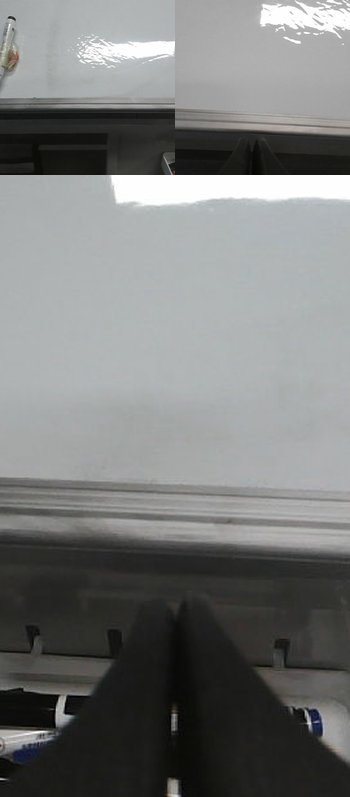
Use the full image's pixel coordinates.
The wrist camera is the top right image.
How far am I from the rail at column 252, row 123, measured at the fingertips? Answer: 86 mm
